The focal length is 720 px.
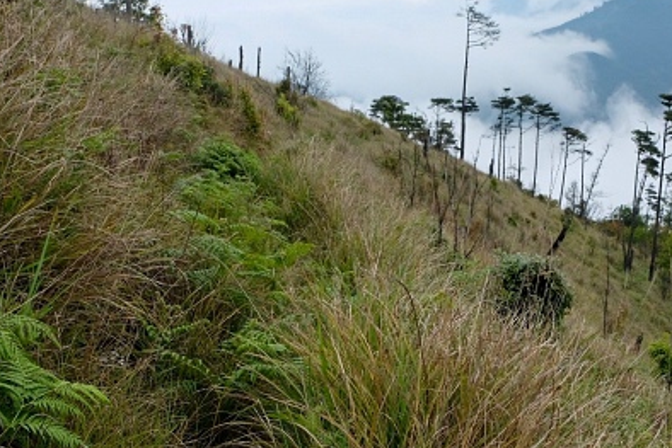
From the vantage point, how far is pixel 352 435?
266cm

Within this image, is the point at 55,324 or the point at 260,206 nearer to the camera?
the point at 55,324

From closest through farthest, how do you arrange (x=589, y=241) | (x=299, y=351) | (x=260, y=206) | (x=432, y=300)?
1. (x=299, y=351)
2. (x=432, y=300)
3. (x=260, y=206)
4. (x=589, y=241)

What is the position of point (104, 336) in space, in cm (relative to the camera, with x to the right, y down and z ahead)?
(-93, 47, 318)

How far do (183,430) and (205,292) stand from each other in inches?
39.9

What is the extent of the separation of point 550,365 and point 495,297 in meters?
1.79

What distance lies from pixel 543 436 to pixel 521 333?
1087mm

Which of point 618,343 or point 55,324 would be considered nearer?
point 55,324

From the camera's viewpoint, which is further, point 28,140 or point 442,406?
point 28,140

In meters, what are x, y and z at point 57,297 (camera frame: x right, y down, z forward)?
(-1.05, 0.28, 2.99)

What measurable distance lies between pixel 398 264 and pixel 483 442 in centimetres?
262

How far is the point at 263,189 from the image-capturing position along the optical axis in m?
6.54

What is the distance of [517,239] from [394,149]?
911 cm

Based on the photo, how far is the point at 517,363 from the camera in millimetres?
3028

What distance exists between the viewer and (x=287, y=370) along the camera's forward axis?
3.08 m

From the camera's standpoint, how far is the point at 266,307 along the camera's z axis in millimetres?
3855

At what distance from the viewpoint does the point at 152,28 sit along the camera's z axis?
12.0m

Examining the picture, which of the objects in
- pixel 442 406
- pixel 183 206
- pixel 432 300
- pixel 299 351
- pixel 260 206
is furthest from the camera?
pixel 260 206

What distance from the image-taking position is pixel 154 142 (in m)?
6.02

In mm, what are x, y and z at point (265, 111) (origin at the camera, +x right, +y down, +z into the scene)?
(-1182, -1969, 13085)

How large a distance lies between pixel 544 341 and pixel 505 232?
41.9 feet

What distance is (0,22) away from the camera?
15.4ft

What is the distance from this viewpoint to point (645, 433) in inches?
125
